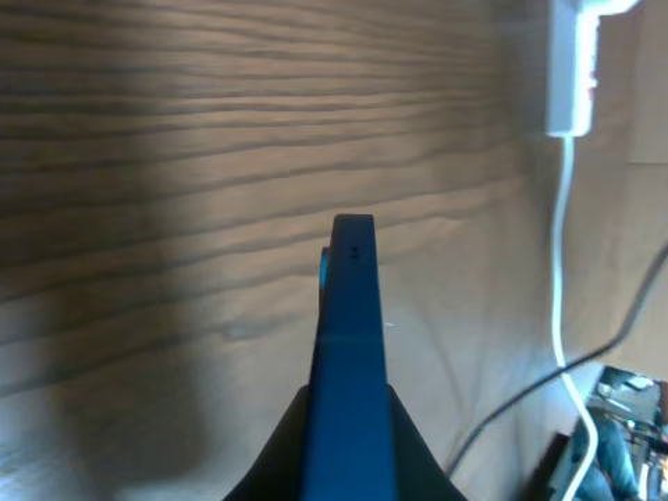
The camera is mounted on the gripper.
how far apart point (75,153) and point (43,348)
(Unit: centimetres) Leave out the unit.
5.4

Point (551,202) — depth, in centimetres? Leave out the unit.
46.8

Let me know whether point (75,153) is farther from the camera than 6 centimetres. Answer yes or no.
yes

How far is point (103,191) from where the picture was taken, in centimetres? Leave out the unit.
13.0

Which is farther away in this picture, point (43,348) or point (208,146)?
point (208,146)

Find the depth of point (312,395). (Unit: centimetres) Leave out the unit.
7.2

